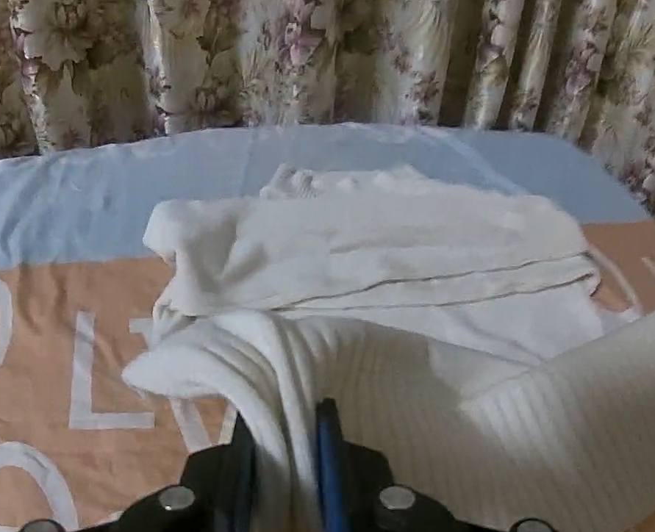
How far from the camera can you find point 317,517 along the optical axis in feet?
0.328

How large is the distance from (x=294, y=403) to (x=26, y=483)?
0.755 ft

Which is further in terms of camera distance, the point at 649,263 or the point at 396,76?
the point at 396,76

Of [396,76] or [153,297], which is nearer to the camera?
[153,297]

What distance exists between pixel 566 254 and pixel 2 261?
0.564 meters

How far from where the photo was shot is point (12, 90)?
2.060 feet

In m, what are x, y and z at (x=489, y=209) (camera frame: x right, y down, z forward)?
(0.171, -0.060, 0.456)

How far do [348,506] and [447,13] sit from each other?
0.746 metres

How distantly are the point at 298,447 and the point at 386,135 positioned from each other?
21.62 inches

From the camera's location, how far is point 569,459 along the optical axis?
0.155 m

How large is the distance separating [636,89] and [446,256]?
71.1 centimetres

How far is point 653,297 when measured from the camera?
0.412 meters

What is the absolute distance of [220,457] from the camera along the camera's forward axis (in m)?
0.097

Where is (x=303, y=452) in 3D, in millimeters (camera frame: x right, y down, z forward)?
(-6, 49, 112)

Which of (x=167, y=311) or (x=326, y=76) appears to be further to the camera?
(x=326, y=76)

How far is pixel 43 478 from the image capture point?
22.5cm

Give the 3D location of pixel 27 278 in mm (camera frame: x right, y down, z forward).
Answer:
(-277, 8, 354)

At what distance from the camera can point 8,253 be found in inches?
14.81

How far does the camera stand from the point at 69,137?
26.13 inches

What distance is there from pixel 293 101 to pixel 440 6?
0.293 meters

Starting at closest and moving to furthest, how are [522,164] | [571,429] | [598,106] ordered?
[571,429], [522,164], [598,106]

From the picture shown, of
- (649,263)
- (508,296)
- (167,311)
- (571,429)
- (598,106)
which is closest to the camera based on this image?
(571,429)

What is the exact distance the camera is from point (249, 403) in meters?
0.123
